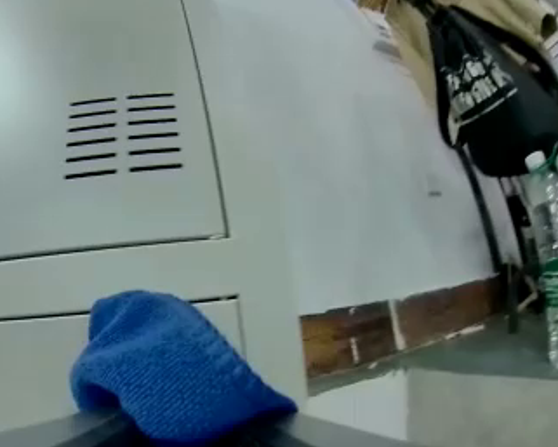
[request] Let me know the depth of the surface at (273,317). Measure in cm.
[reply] 13.1
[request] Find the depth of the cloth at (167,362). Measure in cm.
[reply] 7.0
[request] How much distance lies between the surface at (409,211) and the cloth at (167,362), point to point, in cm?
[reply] 97.6
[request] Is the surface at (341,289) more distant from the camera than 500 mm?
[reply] yep
